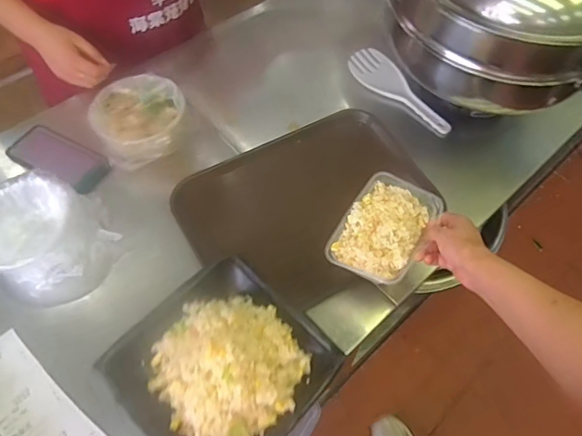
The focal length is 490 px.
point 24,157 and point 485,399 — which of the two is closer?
point 24,157

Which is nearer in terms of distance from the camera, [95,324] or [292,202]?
[95,324]

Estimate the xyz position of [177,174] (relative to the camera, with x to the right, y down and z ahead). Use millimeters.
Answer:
(-205, -82, 939)

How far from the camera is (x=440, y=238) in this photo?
619 mm

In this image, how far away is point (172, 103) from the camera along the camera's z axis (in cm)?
83.2

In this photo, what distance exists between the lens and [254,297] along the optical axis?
62.9 cm

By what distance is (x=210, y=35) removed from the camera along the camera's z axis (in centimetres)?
109.9

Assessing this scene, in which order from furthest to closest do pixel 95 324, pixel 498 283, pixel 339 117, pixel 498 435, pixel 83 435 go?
1. pixel 498 435
2. pixel 339 117
3. pixel 95 324
4. pixel 83 435
5. pixel 498 283

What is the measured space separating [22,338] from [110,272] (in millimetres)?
138

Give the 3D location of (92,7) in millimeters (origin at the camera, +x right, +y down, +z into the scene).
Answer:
(-347, -374, 907)

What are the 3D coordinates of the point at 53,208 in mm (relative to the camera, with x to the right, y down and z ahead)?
(-348, -16, 778)

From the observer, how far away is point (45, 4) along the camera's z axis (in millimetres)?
907

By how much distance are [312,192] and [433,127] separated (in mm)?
261

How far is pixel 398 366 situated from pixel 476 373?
221mm

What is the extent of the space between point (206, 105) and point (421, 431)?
104.4 centimetres

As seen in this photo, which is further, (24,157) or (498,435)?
(498,435)

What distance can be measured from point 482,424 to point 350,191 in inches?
33.83

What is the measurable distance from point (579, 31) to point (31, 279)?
887mm

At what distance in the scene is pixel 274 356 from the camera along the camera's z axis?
593 millimetres

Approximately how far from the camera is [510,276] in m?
0.525

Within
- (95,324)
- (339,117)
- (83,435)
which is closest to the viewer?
(83,435)

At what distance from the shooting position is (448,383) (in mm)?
1357

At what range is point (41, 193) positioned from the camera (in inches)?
30.65
